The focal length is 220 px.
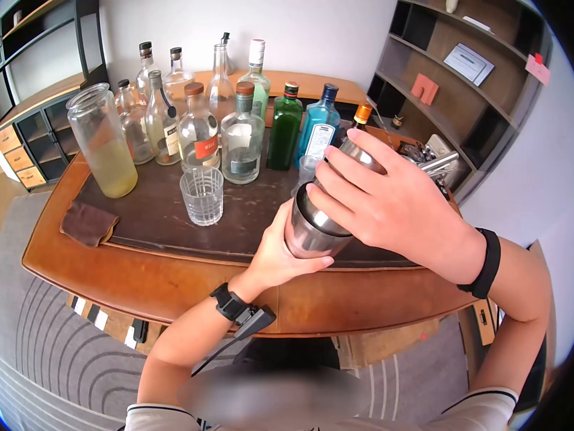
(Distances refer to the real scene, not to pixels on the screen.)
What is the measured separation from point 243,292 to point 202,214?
17.8 cm

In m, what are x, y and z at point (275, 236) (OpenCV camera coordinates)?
(-0.016, 0.029, 0.299)

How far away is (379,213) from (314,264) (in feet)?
0.41

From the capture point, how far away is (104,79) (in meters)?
0.90

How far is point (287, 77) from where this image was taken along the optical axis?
1293mm

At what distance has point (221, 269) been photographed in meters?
0.37

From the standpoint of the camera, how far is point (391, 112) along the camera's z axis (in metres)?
1.53

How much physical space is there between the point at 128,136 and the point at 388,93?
5.697 ft

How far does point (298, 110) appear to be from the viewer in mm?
445

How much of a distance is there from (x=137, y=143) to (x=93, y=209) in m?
0.21

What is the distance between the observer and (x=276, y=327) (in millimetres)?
340

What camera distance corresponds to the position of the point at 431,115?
1.03m

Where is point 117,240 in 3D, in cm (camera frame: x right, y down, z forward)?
(-34.7, 5.6, 35.5)

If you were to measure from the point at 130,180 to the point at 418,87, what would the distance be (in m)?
1.67

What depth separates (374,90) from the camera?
4.770 feet

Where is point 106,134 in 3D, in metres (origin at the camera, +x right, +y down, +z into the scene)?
(-0.366, -0.165, 0.314)

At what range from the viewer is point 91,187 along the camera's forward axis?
42.8 cm
